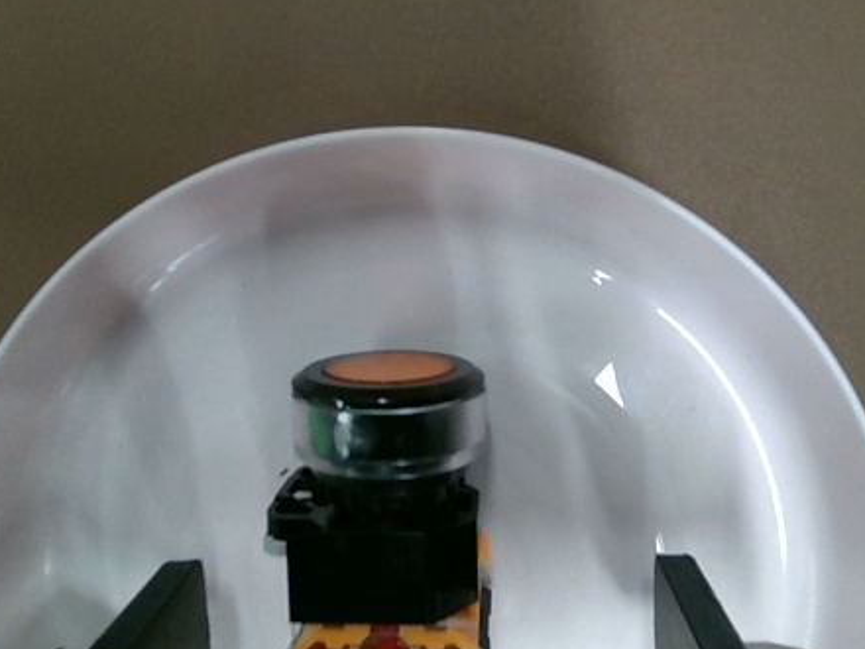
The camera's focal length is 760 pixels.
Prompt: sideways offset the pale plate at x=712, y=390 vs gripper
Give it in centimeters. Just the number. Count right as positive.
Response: 5.7

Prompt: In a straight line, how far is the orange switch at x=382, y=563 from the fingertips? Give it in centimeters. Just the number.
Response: 3.8

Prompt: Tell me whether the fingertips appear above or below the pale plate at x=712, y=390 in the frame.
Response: below

